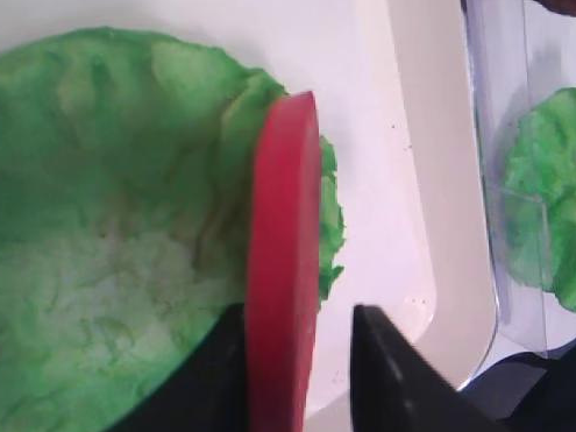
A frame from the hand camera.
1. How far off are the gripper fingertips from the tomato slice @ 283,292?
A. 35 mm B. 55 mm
A
